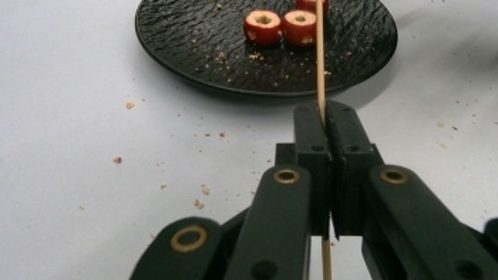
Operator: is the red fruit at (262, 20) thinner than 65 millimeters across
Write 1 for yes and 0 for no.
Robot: 1
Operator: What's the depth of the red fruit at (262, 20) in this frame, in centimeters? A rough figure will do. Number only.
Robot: 24
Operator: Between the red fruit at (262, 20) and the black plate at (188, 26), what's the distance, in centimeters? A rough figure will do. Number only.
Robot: 6
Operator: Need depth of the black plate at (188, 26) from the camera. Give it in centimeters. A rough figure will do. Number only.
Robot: 25
